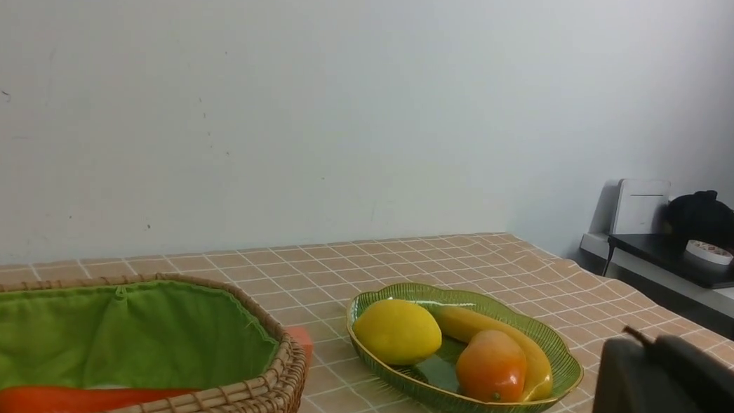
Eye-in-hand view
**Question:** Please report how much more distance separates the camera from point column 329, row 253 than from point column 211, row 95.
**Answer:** Roughly 13.9 cm.

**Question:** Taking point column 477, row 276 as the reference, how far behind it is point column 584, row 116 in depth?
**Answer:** Roughly 26.4 cm.

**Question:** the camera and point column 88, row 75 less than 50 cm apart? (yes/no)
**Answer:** No.

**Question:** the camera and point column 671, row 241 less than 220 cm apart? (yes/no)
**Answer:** Yes.

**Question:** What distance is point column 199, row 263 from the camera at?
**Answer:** Roughly 79.8 cm.

